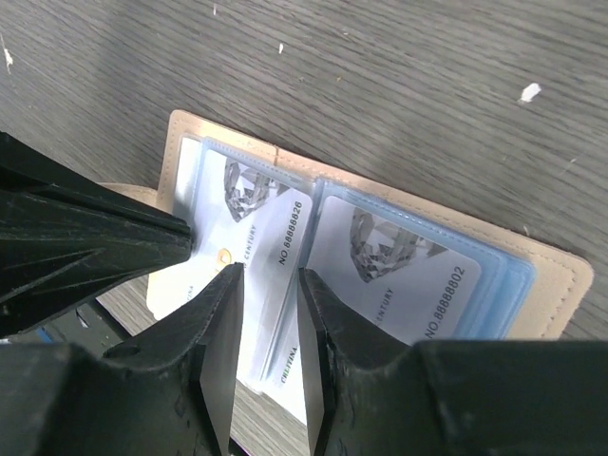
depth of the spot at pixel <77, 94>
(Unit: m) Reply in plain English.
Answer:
Depth: 0.208 meters.
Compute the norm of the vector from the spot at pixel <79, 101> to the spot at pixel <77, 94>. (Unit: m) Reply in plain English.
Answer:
Approximately 0.003 meters.
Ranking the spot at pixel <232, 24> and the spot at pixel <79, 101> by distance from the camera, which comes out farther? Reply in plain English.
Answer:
My answer is the spot at pixel <79, 101>.
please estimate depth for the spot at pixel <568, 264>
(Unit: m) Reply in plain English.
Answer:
About 0.115 meters.
